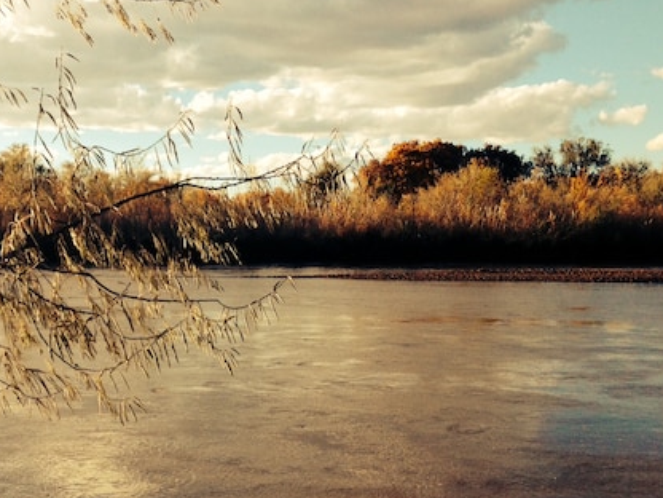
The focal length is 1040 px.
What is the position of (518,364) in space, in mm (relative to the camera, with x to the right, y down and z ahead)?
(1692, 1051, 9568)

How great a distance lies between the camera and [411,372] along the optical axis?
9091mm

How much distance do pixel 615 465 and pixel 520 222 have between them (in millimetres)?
23703

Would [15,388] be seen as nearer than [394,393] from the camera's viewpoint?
Yes

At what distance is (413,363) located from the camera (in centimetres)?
968

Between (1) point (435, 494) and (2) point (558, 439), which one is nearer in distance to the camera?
(1) point (435, 494)

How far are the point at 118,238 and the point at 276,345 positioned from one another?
8195mm

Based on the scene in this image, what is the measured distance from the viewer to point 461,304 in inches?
632

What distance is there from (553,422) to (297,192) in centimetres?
457

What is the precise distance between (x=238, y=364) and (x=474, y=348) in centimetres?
265

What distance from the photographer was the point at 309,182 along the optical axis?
286 cm

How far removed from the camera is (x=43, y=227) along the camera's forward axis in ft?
8.84

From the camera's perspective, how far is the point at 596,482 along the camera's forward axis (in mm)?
5422

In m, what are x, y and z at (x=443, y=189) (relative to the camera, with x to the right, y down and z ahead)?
(3.30, -1.75, 31.30)

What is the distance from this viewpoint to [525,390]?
8173 mm

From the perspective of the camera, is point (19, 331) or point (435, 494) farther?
point (435, 494)

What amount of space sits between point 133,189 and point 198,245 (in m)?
0.25

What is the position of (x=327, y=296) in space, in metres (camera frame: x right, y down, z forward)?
(-0.07, 0.79, 17.60)

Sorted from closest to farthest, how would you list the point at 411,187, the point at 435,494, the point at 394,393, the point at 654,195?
1. the point at 435,494
2. the point at 394,393
3. the point at 654,195
4. the point at 411,187

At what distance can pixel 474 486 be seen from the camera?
5.31 meters

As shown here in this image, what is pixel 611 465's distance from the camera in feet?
19.0

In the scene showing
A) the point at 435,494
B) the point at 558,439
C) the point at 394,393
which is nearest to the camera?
the point at 435,494

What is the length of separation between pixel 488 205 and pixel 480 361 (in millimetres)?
20699
